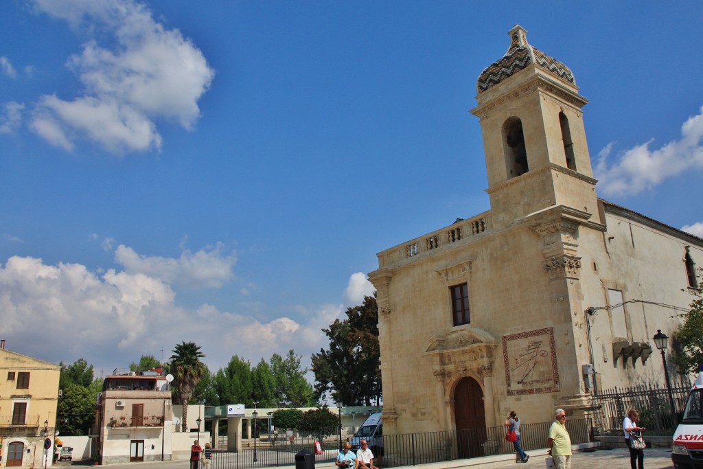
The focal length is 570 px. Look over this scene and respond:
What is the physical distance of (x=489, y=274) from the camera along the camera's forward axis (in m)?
19.8

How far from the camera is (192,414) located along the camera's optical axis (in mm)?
47344

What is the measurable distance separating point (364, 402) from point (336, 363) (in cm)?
418

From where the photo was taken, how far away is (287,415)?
50.6 meters

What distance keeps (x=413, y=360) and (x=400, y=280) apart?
10.9 feet

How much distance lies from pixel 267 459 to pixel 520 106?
64.6ft

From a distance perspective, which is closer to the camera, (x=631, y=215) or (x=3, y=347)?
(x=631, y=215)

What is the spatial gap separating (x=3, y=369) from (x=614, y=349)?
128 feet

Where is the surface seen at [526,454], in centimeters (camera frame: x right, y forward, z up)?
(431, 1417, -542)

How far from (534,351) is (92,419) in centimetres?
5286

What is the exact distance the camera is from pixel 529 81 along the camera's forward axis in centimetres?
1959

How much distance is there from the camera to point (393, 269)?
77.8ft

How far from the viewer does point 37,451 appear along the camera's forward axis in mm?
38500

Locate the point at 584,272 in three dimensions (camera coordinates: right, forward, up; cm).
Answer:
(723, 1781, -119)

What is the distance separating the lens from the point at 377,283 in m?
24.2

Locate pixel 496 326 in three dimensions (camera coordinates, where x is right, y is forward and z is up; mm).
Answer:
(4829, 19094, -3060)

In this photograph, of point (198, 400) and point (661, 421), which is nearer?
point (661, 421)

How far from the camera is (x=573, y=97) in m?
20.5

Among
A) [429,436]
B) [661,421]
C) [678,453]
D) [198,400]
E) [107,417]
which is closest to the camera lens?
[678,453]

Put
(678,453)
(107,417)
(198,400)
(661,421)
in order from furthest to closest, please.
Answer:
(198,400) > (107,417) > (661,421) > (678,453)

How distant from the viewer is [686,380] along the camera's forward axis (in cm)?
2009

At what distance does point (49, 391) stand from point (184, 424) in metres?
10.4

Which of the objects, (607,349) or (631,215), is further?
(631,215)
